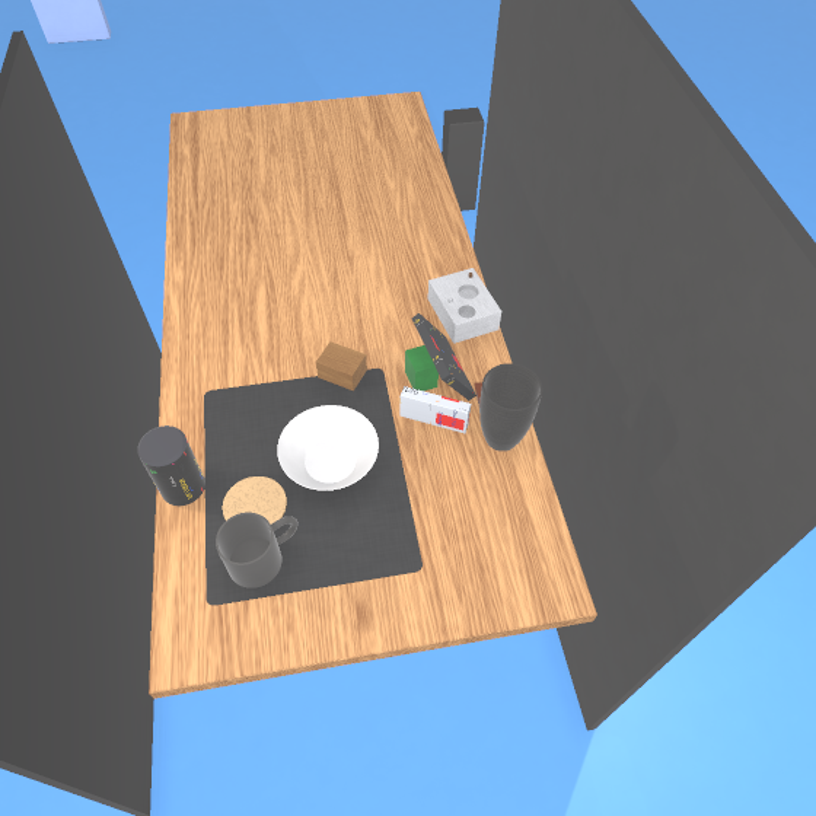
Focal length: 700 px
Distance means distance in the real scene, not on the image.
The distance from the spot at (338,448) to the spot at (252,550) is 20.6 centimetres.
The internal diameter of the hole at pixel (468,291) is 3.6 centimetres.
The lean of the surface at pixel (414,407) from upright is 1°.
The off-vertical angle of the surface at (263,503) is 90°.
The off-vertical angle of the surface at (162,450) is 90°.
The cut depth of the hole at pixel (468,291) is 1.1 centimetres.
